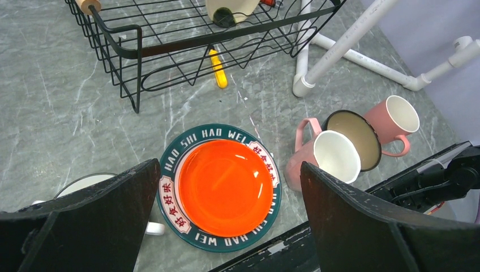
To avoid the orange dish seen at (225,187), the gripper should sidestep right.
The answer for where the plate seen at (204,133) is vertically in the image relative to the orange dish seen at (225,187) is up.
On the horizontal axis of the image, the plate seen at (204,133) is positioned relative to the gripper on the left.
